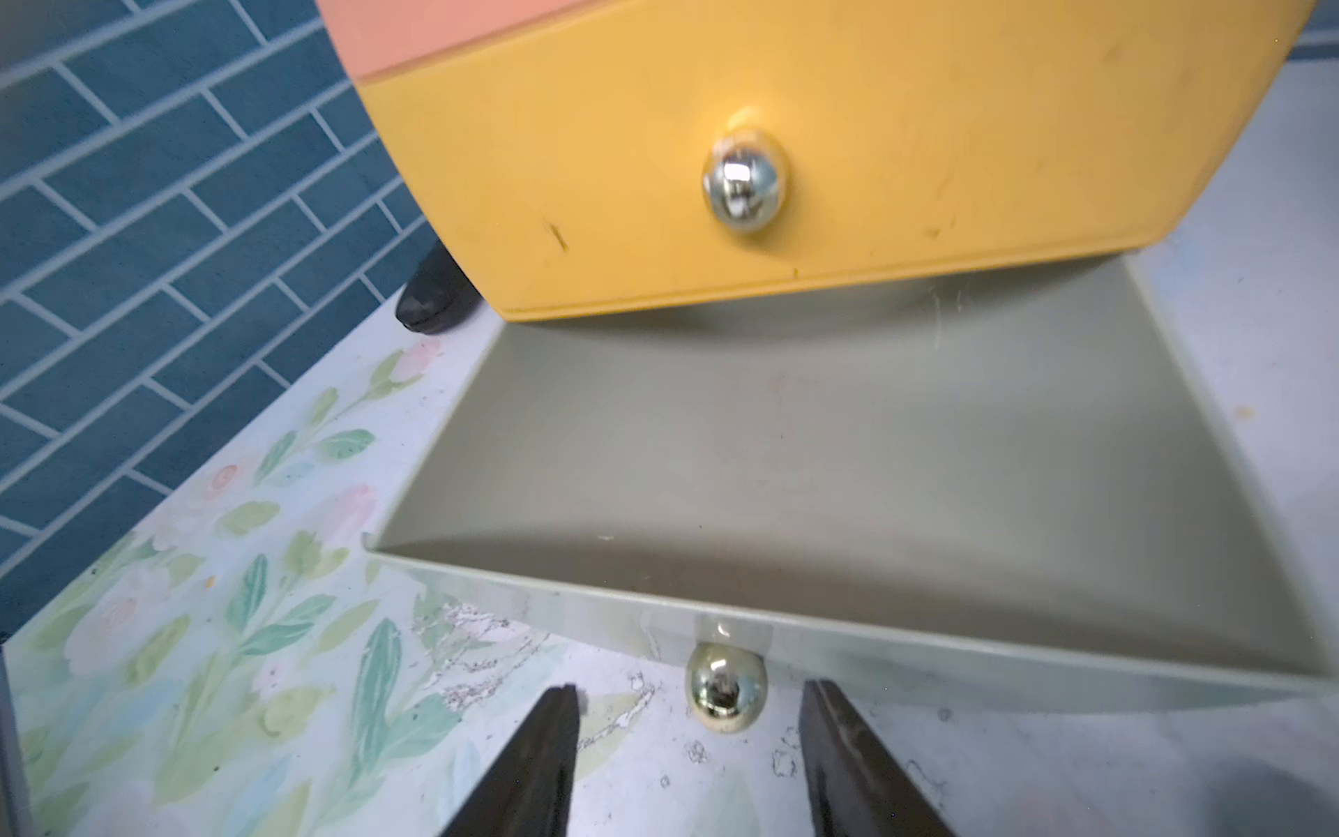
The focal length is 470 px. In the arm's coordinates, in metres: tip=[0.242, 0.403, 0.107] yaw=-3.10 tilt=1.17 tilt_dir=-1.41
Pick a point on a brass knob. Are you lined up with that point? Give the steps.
Brass knob: at (746, 176)
Spot straight below the gripper: (753, 767)
Error right in the image ≈ 0.030 m
Error up in the image ≈ 0.101 m
Image right, in the arm's axes = (cos(yaw), sin(yaw)) = (cos(-3.10), sin(-3.10)) = (-0.999, -0.042)
Image up, in the arm's axes = (-sin(yaw), cos(yaw)) = (0.042, -0.999)
Move = error right × image right + error up × image up = 0.030 × (-0.999, -0.042) + 0.101 × (0.042, -0.999) = (-0.026, -0.102) m
Goal = tip + move = (0.242, 0.403) + (-0.026, -0.102) = (0.216, 0.301) m
Length of the move = √((-0.026)² + (-0.102)²) = 0.105 m
Lined up (within 0.02 m)? 0.105 ≥ 0.02, so no
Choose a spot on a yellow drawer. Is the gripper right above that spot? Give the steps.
Yellow drawer: at (987, 132)
Spot straight below the gripper: (753, 767)
Error right in the image ≈ 0.088 m
Error up in the image ≈ 0.104 m
Image right, in the arm's axes = (cos(yaw), sin(yaw)) = (cos(-3.10), sin(-3.10)) = (-0.999, -0.042)
Image up, in the arm's axes = (-sin(yaw), cos(yaw)) = (0.042, -0.999)
Move = error right × image right + error up × image up = 0.088 × (-0.999, -0.042) + 0.104 × (0.042, -0.999) = (-0.084, -0.108) m
Goal = tip + move = (0.242, 0.403) + (-0.084, -0.108) = (0.158, 0.295) m
Length of the move = √((-0.084)² + (-0.108)²) = 0.137 m
Lined up (within 0.02 m)? 0.137 ≥ 0.02, so no
